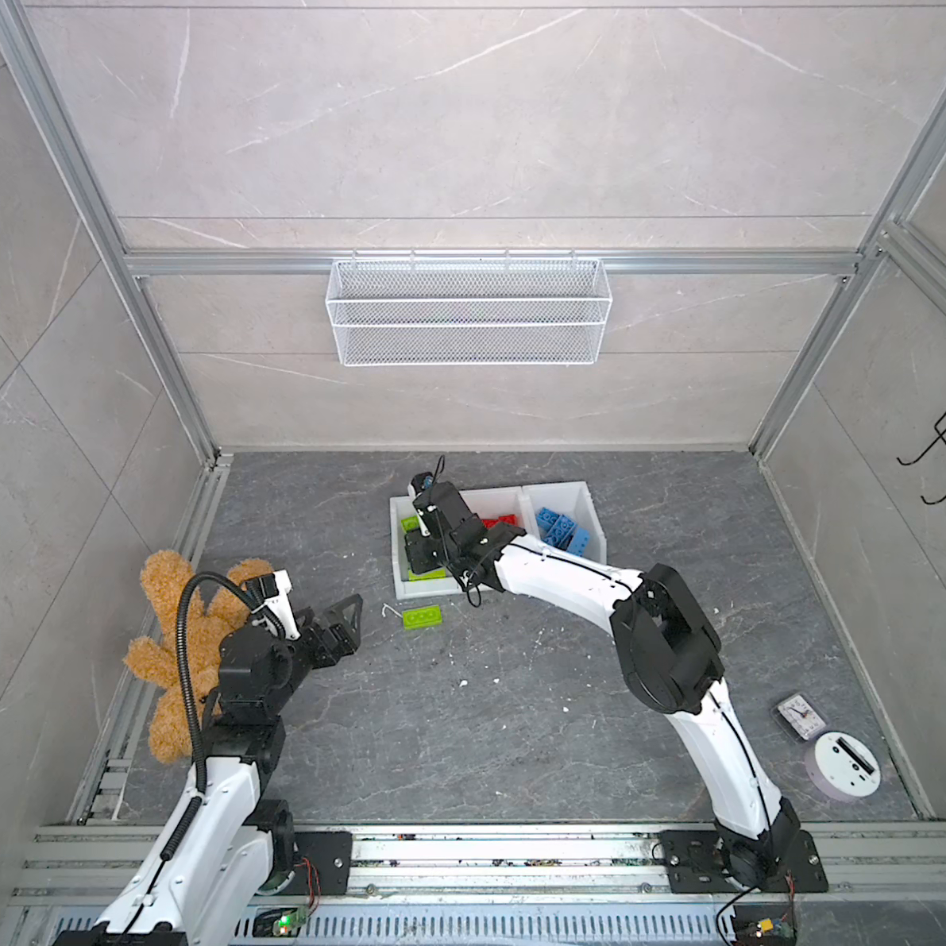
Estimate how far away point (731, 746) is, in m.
0.614
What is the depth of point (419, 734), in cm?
85.9
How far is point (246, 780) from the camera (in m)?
0.574
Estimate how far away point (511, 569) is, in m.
0.691
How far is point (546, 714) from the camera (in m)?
0.885
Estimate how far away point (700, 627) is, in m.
0.593
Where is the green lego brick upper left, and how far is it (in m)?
(432, 615), 0.978 m
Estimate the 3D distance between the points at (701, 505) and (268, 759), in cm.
90.4
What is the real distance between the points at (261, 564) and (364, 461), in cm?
33.3
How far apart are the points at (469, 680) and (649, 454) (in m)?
0.633
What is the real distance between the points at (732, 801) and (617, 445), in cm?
78.6
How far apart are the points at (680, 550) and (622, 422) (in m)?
0.305
